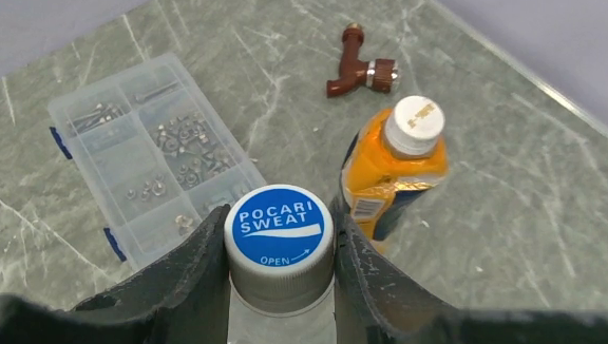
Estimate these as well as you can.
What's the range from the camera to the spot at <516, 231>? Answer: About 47.1cm
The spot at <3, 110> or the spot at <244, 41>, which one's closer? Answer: The spot at <3, 110>
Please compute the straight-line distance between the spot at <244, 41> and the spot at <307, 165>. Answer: About 18.3cm
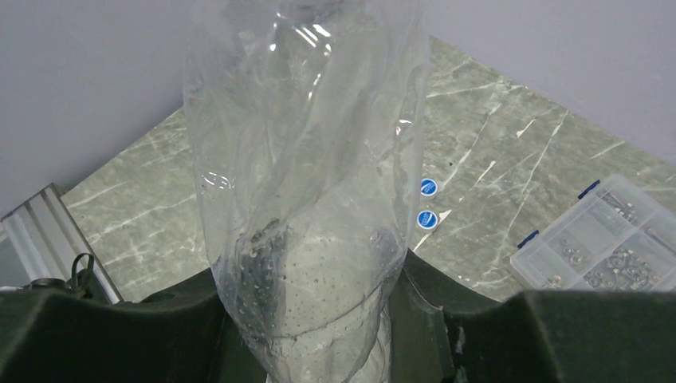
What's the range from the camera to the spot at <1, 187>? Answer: About 56.2cm
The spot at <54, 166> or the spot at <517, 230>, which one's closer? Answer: The spot at <517, 230>
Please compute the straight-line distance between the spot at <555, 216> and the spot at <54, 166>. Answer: About 81.9cm
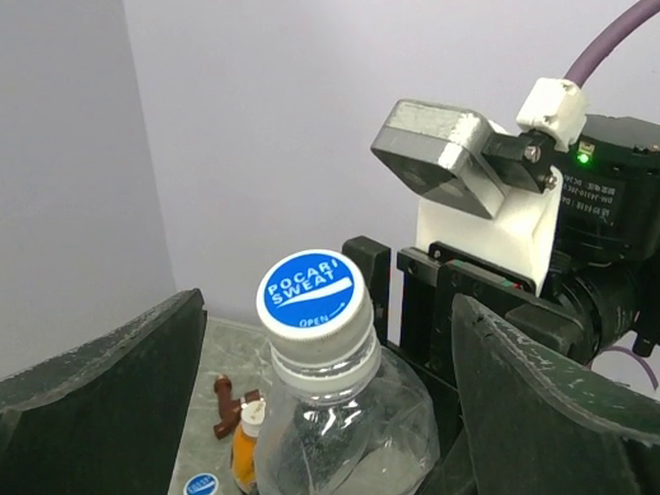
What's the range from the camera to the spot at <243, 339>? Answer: About 95.5cm
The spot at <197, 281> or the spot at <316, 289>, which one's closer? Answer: The spot at <316, 289>
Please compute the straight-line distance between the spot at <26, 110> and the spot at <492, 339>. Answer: About 73.8cm
